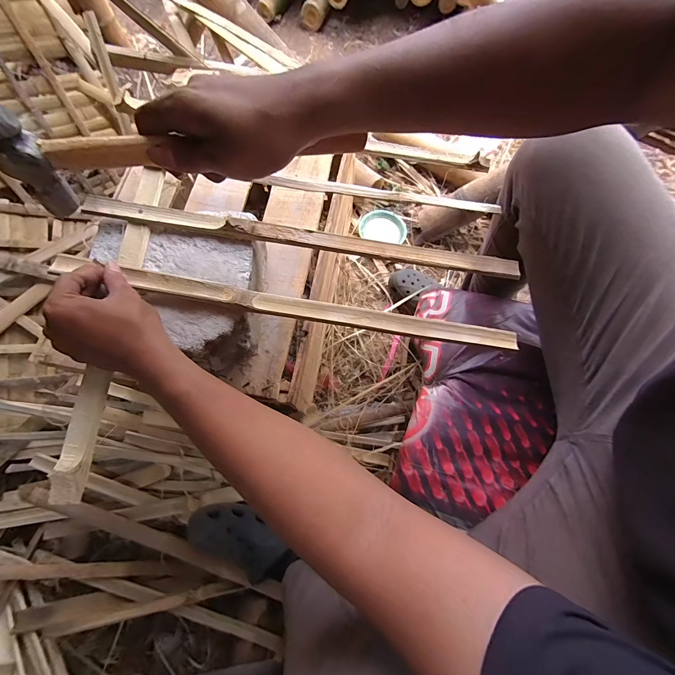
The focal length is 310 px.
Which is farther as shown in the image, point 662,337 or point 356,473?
point 662,337

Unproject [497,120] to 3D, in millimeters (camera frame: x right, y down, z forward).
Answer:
(120, -162, 230)

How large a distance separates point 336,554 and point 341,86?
30.5cm

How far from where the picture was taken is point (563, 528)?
0.986 ft

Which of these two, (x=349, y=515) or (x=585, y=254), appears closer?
(x=349, y=515)

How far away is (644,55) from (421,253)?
21.9 centimetres

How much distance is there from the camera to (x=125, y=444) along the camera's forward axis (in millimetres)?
607

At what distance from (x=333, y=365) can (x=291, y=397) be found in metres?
0.34

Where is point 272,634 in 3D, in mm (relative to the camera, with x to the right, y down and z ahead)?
(-119, 547, 566)

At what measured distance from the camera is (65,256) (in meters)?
0.34

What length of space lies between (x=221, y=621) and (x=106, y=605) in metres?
0.22

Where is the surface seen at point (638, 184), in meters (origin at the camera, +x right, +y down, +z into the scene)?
(0.347, -0.176, 0.354)

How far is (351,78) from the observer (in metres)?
0.19

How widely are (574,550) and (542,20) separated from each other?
16.15 inches

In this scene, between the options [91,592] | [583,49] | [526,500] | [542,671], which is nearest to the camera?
[542,671]

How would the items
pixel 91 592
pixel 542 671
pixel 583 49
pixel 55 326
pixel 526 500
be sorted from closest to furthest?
pixel 542 671
pixel 583 49
pixel 55 326
pixel 526 500
pixel 91 592

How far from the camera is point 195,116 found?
20.3 centimetres

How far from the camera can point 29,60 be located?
0.69 m

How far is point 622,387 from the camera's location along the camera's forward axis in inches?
14.04

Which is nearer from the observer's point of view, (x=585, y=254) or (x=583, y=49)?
(x=583, y=49)

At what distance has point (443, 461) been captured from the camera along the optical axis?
452 mm

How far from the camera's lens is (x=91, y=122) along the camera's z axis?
0.79 metres

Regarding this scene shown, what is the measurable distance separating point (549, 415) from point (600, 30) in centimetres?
46.9
